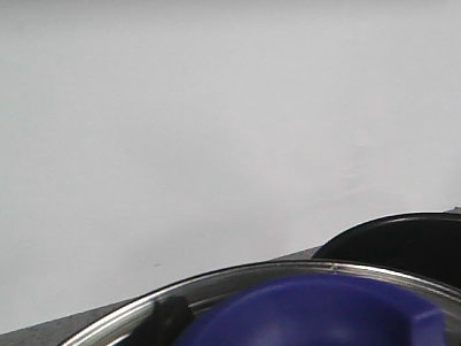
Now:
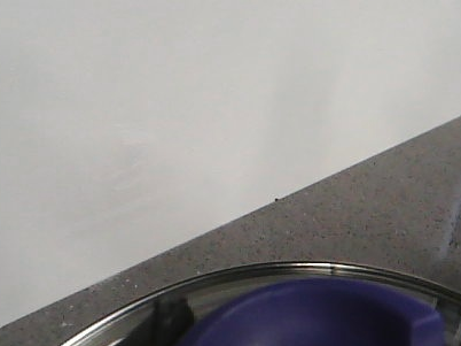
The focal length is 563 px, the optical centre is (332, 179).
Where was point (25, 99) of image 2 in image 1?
[307, 109]
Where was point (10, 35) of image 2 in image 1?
[306, 70]
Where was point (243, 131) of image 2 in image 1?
[436, 148]
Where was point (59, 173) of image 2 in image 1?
[317, 160]
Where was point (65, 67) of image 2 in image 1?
[331, 91]
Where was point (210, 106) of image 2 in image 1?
[414, 126]
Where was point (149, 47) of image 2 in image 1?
[380, 82]
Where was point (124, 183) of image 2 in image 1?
[353, 174]
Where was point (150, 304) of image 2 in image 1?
on the gripper
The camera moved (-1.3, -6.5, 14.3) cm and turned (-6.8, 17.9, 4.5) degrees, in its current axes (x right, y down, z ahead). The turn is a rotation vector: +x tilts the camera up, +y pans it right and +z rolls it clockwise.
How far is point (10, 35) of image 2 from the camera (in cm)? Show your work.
In image 1: (306, 70)
Lens distortion: too large to triangulate
Estimated depth ≈ 27.9 cm
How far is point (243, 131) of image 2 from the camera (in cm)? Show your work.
In image 1: (436, 148)
Lens distortion: small
Corrected for the turn = (436, 148) rotated by (6.8, -17.9, -4.5) degrees = (253, 79)
Disparity in y = 79 − 131 = -52 px
Pixels from centre = 79 − 179 = -100 px
Depth = (focal length × move down − pixels from centre × move ahead) / disparity = (563 × (-6.5) − (-100) × 14.3) / (-52) = (-3659.5 − (-1430)) / (-52) = -2229.5 / (-52) = 42.9 cm
